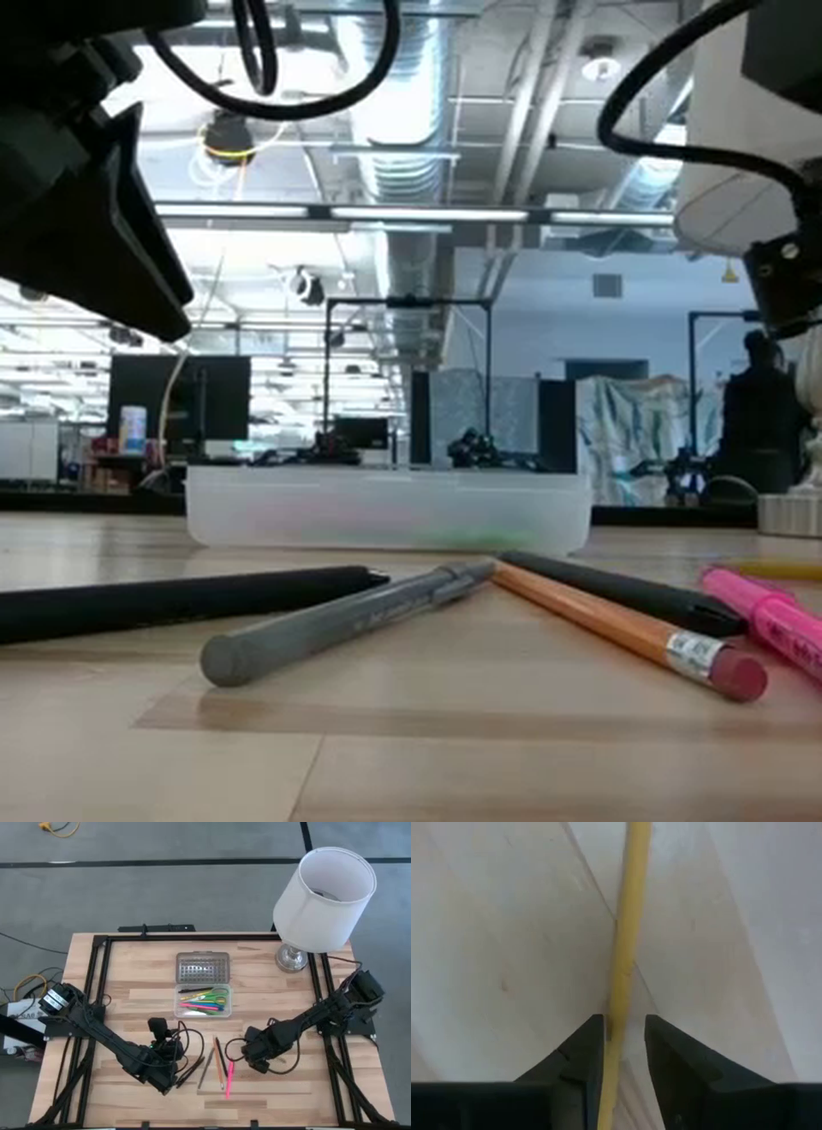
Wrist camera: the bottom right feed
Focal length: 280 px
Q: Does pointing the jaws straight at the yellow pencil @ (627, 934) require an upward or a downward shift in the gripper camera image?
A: up
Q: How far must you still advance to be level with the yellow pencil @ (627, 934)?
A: 0.2 inches
